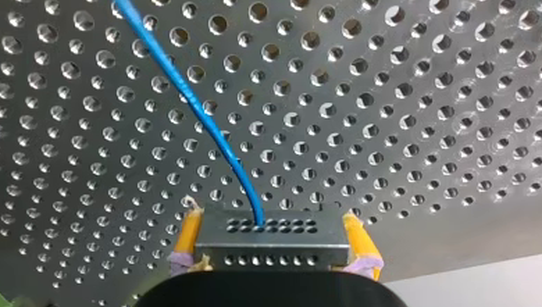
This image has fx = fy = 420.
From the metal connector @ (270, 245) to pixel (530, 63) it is 18.1cm.
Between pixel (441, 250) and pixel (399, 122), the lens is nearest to pixel (399, 122).
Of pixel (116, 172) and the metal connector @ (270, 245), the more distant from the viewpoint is pixel (116, 172).
